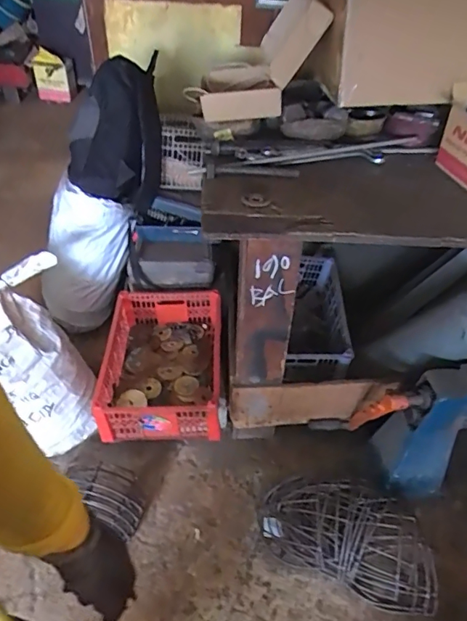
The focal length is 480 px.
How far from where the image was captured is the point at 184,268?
1520mm

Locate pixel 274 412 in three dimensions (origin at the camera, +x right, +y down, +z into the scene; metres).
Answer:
(0.113, 0.284, 1.351)

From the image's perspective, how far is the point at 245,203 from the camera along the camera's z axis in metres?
0.99

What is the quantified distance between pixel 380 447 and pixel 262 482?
1.116 feet

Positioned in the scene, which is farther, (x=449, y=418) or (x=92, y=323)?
(x=92, y=323)

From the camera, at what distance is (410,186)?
1.14 m

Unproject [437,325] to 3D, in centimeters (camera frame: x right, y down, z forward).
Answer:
(49.6, 3.6, 117.1)

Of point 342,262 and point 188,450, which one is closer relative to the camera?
point 188,450

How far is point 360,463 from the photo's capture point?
1.38m

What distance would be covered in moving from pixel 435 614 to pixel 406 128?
46.42 inches

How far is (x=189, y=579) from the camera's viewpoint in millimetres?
1200

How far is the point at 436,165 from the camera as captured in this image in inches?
45.32

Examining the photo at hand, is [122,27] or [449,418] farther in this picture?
[122,27]

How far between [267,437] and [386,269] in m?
0.64

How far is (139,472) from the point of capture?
137.0cm

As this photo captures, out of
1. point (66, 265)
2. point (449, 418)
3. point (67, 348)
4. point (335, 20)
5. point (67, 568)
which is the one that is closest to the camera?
point (67, 568)

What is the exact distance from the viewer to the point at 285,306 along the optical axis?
1.11 metres

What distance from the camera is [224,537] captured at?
1272 millimetres

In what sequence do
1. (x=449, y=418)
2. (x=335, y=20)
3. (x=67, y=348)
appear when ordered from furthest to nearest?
1. (x=67, y=348)
2. (x=449, y=418)
3. (x=335, y=20)

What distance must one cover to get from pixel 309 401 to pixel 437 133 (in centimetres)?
77.8

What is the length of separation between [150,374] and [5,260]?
50.06 inches

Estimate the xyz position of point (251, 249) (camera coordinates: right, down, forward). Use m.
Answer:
(0.037, -0.124, 0.986)

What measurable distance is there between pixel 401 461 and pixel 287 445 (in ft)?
1.10
